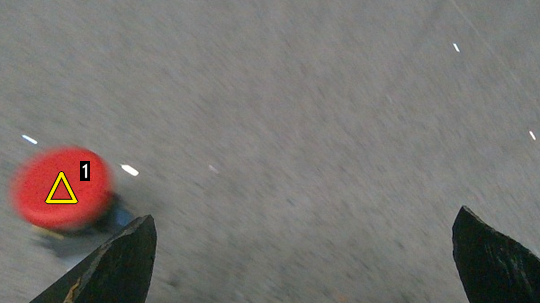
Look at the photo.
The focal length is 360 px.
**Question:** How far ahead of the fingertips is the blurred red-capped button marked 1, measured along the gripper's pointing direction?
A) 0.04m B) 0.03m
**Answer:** A)

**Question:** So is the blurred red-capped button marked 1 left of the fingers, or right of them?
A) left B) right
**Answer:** A)

